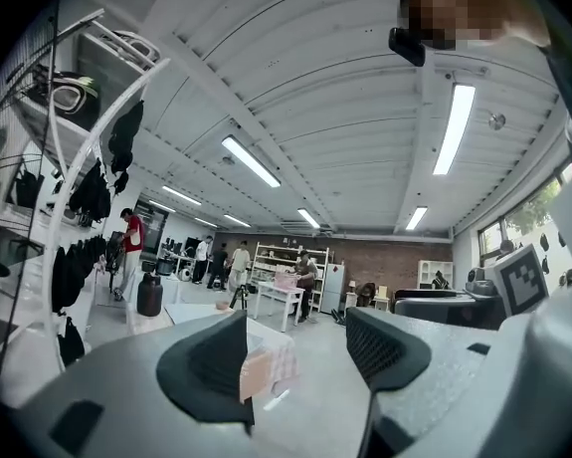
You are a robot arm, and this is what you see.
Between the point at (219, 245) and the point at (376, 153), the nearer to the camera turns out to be the point at (376, 153).
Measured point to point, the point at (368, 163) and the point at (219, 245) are 5.76 m apart.
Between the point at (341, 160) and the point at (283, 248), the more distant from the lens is the point at (283, 248).
